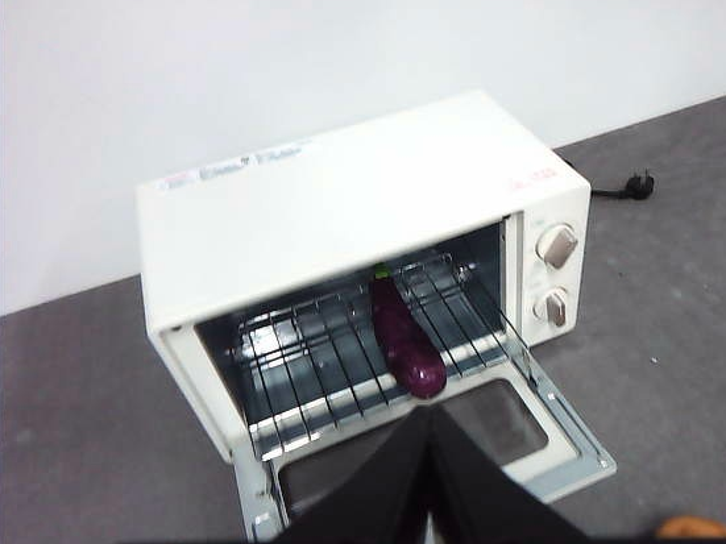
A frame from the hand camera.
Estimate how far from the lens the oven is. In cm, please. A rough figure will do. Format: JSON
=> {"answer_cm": 50}
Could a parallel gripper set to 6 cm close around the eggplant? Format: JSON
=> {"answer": true}
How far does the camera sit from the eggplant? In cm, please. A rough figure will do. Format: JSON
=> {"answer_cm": 50}
